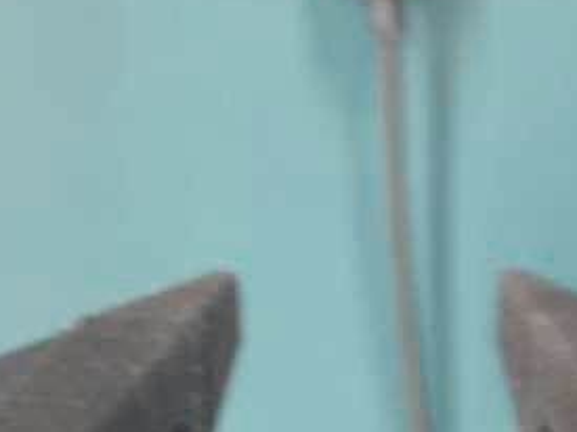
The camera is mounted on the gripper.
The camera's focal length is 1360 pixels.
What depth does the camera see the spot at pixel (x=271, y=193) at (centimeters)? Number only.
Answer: 25.5
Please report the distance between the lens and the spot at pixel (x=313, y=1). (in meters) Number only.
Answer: 0.258
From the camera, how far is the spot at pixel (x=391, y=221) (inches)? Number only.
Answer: 9.6
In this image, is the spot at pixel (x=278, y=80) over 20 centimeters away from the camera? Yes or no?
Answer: Yes.
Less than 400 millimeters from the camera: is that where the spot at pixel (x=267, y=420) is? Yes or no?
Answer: Yes.
